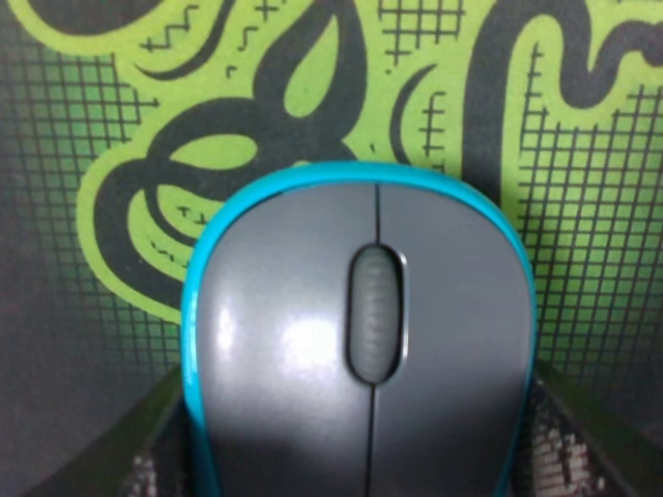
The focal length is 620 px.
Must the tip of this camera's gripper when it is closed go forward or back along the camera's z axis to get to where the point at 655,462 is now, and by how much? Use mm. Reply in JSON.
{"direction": "back", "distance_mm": 28}

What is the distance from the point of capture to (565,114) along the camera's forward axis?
0.405 ft

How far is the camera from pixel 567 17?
11.6cm

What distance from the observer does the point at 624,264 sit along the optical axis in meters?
0.136

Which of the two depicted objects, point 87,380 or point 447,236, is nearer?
point 447,236

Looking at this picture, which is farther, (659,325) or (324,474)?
(659,325)

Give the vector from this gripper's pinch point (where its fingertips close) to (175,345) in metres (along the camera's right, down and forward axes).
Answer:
(-0.041, -0.009, 0.029)

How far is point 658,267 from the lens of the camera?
0.136m

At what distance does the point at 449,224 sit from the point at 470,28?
3.8 cm

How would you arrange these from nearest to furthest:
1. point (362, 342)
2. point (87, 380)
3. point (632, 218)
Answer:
point (362, 342)
point (632, 218)
point (87, 380)

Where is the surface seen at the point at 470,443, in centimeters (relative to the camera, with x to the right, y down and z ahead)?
(2.5, 3.4, 11.1)

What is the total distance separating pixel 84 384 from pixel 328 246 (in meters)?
0.083

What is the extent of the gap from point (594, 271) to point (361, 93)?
0.064 m

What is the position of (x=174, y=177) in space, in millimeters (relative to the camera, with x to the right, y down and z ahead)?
(-32, -16, 131)

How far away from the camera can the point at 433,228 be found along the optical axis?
10.9 cm

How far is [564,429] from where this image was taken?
0.342 ft

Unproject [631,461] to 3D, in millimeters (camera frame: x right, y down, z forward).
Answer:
(45, 31, 94)

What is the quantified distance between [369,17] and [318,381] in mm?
68

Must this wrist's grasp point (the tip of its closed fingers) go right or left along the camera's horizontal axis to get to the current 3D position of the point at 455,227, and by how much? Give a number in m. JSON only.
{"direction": "right", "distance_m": 0.017}

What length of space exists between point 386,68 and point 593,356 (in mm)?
82

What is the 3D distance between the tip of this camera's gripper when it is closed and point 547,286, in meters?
0.053

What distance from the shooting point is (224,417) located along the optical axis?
10.8cm

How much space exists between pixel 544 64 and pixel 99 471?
0.347ft

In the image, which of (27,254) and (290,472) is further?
(27,254)

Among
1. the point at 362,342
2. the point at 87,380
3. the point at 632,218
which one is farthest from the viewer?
the point at 87,380

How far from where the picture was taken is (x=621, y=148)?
126 mm

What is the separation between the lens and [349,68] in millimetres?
121
